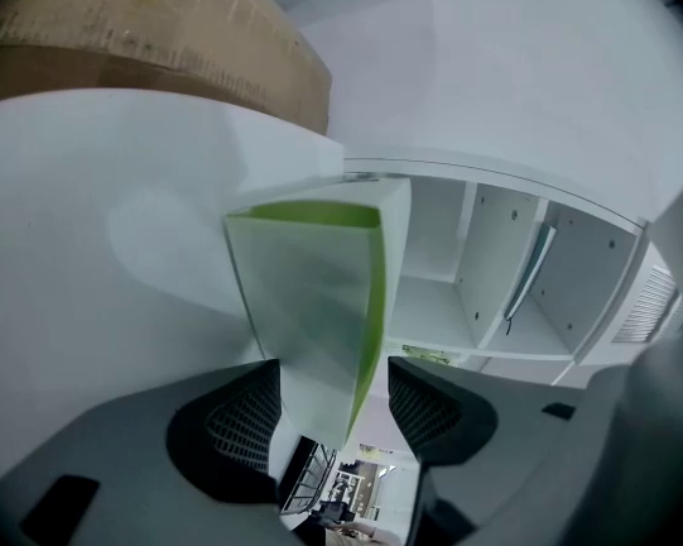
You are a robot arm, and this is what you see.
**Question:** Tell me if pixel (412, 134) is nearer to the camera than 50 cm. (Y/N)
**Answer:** Y.

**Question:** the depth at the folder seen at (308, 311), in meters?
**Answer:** 0.073 m.

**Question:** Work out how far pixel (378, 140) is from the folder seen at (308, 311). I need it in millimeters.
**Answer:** 421 mm.

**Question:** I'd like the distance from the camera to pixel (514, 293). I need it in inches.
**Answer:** 8.7 in.

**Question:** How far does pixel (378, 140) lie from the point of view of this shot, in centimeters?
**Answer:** 35.5 cm.

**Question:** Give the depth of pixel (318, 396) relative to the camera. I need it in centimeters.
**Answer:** 10.1 cm.

